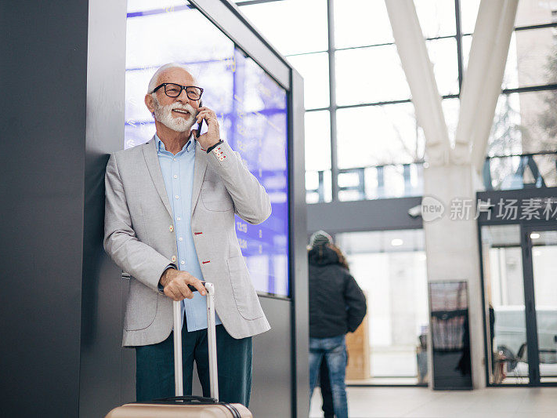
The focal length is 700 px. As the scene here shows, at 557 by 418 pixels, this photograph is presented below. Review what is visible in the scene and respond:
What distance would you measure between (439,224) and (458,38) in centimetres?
388

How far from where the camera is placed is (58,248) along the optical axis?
2264 mm

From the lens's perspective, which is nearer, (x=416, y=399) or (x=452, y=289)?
(x=416, y=399)

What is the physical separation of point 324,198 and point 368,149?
1193 millimetres

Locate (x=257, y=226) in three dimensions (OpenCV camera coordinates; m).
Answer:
(-0.13, 0.10, 4.17)

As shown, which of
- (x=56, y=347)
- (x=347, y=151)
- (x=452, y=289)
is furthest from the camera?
(x=347, y=151)

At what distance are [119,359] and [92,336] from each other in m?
0.24

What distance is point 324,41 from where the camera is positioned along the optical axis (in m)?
13.1

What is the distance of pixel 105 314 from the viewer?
7.81 feet

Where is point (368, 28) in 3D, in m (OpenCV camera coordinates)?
(1.66, -3.31, 12.95)

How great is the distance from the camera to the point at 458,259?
10443 mm

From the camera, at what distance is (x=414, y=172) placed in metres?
11.9

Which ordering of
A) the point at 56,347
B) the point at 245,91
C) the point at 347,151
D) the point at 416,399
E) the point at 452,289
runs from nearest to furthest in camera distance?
the point at 56,347
the point at 245,91
the point at 416,399
the point at 452,289
the point at 347,151

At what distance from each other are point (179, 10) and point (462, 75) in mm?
9721

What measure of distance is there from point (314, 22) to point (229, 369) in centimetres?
1168

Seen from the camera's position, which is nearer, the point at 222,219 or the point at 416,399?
the point at 222,219

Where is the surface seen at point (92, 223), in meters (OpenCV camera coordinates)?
(-0.61, 0.05, 2.31)

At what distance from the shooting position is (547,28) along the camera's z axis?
40.2 ft

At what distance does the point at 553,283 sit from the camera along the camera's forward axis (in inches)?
405

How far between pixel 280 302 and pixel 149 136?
71.2 inches

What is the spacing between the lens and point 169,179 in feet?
7.79

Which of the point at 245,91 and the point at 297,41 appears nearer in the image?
the point at 245,91

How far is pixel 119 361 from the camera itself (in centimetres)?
249
